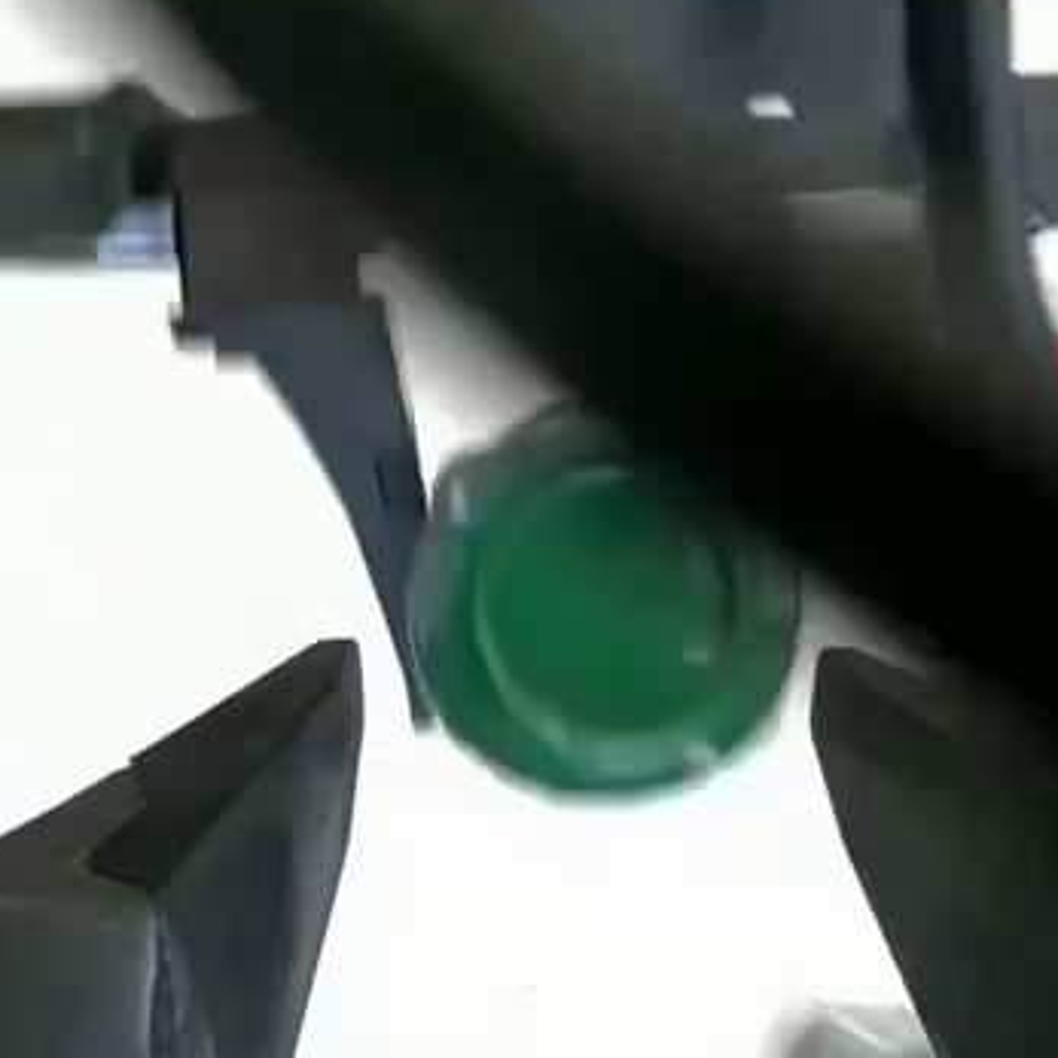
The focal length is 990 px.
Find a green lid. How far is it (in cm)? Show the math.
Position in the image: (599, 620)
Opposite edges: (429, 505), (747, 746)
Size in pixels = sqrt((747 - 429)^2 + (746 - 505)^2) = 399 px
Physical size ≈ 4.5 cm
Depth = focal length * physical size / size in pixels = 990 * 4.5 / 399 = 11.2 cm
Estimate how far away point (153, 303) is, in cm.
44.7
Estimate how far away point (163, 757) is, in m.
0.076
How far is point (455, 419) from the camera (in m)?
0.424
